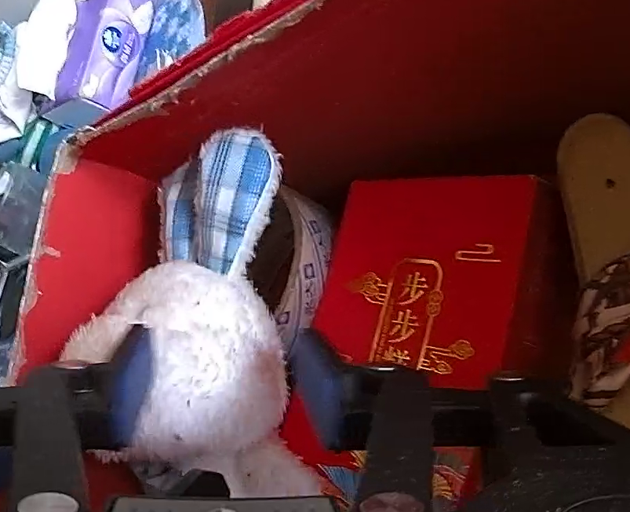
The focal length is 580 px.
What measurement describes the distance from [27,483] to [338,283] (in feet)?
0.533

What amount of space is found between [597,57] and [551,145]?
4.6 cm

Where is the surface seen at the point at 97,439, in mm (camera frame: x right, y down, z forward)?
(-36, 32, 92)

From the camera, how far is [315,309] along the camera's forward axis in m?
0.219

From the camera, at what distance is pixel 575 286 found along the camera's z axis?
0.178 m

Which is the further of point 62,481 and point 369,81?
point 369,81

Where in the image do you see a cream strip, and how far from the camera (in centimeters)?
(620, 218), 15.4 centimeters

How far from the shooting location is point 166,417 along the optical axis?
0.436ft

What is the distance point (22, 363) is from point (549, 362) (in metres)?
0.188

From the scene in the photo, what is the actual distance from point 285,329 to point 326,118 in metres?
0.077

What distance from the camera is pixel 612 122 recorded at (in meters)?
0.160

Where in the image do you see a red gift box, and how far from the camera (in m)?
(440, 272), 0.188 m

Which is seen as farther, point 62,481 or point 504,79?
point 504,79

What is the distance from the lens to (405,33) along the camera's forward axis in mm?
144

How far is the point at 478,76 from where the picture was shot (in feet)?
0.516

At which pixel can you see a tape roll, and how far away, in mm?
[304, 262], 215 mm

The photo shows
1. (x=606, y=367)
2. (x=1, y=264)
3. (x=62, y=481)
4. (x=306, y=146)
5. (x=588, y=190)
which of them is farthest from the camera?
(x=1, y=264)

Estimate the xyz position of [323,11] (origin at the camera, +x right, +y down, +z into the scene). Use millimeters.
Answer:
(3, -62, 140)

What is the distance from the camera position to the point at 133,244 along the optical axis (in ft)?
0.817

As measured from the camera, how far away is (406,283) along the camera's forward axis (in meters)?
0.196
